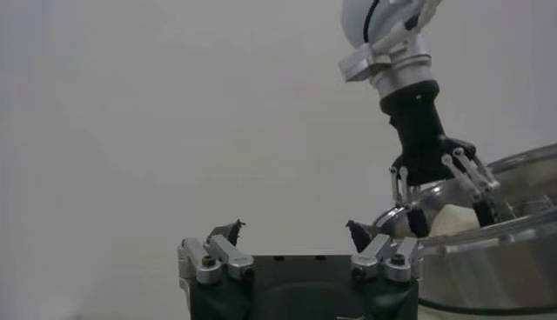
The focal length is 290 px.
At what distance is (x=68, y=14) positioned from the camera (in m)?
0.67

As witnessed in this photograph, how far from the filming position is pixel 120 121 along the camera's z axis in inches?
25.80

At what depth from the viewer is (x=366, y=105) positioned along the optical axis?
2.286 feet

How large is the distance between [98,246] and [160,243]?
0.14 m

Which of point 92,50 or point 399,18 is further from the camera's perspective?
point 92,50

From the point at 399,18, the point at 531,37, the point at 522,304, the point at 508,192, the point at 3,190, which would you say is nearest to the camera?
the point at 522,304

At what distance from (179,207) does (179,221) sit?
31 millimetres

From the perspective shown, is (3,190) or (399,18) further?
(3,190)

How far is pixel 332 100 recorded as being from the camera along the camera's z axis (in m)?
0.69

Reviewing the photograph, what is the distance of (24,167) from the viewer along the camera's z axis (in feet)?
2.08

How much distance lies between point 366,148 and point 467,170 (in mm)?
397

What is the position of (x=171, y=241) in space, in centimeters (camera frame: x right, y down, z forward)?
(-24.0, 17.2, 64.5)

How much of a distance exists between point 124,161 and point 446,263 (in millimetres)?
646

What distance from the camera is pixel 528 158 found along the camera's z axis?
1.287 ft

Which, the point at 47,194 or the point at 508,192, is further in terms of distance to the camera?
the point at 47,194

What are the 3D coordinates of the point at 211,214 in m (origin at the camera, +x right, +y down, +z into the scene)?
(-0.151, 0.112, 0.651)

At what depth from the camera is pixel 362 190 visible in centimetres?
66.9

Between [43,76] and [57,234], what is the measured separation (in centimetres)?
35.9

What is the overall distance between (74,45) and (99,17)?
0.09 metres

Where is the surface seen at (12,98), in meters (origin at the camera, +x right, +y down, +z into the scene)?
(-0.598, -0.148, 0.640)

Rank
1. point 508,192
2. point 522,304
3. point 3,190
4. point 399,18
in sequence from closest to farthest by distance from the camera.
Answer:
point 522,304
point 399,18
point 508,192
point 3,190

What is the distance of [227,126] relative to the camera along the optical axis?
0.67 m

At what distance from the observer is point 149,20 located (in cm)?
67.5
